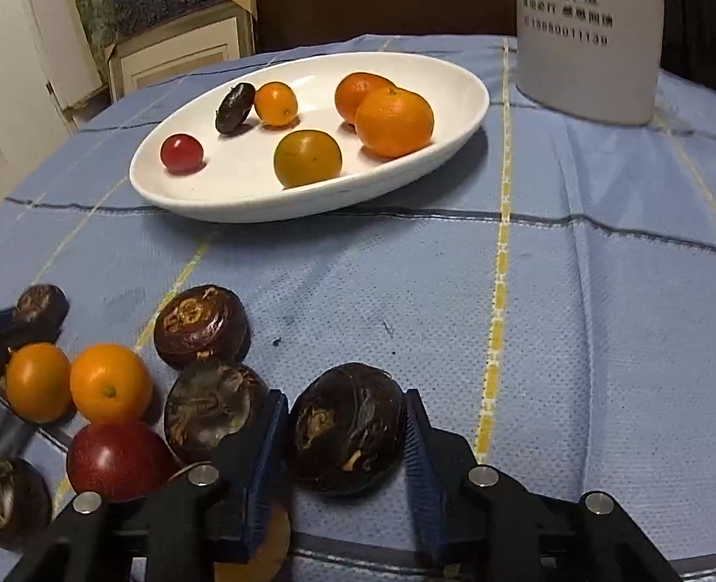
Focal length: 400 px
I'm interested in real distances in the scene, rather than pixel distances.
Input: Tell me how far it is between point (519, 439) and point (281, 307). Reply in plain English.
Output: ~11.2 centimetres
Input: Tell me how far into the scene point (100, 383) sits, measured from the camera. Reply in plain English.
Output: The camera is 12.0 centimetres from point (100, 383).
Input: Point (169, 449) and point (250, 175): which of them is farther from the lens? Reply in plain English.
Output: Point (250, 175) is farther.
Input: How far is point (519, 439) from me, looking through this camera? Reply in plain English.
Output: Somewhere near 11.9 centimetres.
